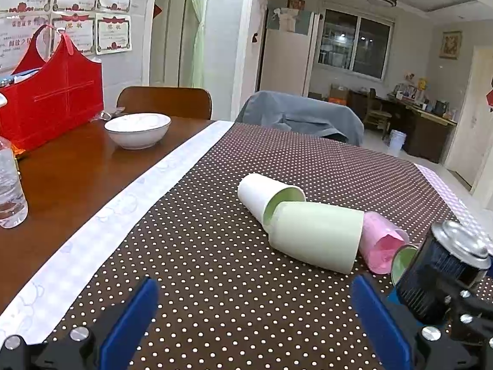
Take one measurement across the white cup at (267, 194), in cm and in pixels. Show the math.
Real size ≈ 5.9 cm
Edge pixels: (249, 210), (282, 182)
Apparent size = sqrt((282 - 249)^2 + (210 - 182)^2) = 43 px
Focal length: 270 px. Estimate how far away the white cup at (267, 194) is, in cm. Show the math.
Distance = focal length * real size / apparent size = 270 * 5.9 / 43 = 37.0 cm
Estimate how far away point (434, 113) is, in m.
3.21
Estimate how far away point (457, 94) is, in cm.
289.4
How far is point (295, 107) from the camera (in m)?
1.00
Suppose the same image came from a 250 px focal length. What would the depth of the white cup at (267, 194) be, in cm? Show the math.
Distance = focal length * real size / apparent size = 250 * 5.9 / 43 = 34.3 cm
